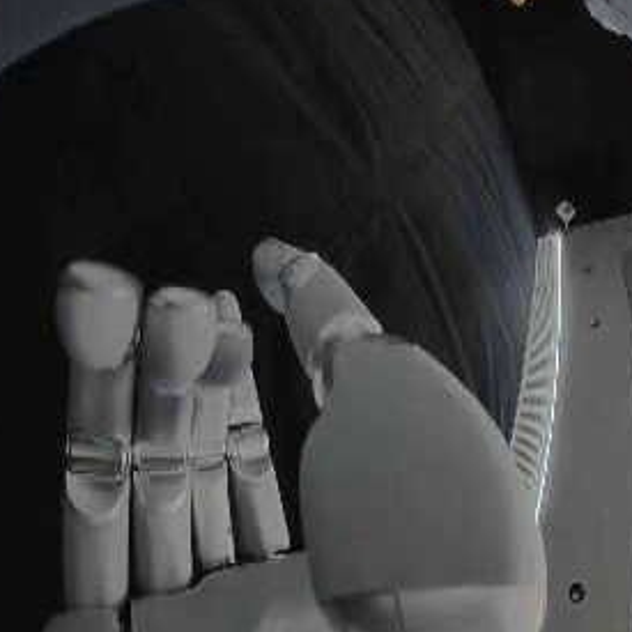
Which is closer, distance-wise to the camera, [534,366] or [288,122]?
[288,122]

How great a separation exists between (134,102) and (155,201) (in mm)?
182

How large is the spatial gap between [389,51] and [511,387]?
5.298ft

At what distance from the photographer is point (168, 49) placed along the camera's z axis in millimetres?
573

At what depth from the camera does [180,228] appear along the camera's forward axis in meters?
0.561

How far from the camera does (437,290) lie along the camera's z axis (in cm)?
120.5

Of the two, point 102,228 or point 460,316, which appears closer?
point 102,228

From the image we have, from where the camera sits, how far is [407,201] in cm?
115.1

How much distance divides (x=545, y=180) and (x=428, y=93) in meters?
2.086

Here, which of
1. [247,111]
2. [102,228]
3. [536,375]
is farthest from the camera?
[536,375]

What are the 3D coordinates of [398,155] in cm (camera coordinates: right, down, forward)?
(32.6, -51.1, 116.5)

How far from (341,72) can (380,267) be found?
582 millimetres

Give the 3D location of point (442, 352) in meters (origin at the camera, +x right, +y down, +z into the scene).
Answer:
(0.492, 0.103, 1.158)

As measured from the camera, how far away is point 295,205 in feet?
2.552

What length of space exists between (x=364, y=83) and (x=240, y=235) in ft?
2.631

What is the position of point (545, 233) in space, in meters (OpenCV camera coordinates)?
(2.330, -0.752, 2.700)

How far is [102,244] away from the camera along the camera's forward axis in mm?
453

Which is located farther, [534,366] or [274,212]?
[534,366]

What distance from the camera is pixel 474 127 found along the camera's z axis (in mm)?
1919

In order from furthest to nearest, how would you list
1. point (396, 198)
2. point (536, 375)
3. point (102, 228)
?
point (536, 375) → point (396, 198) → point (102, 228)

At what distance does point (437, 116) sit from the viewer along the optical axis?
4.947ft

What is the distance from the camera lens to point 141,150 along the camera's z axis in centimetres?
51.8

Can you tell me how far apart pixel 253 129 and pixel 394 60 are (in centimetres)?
99.1
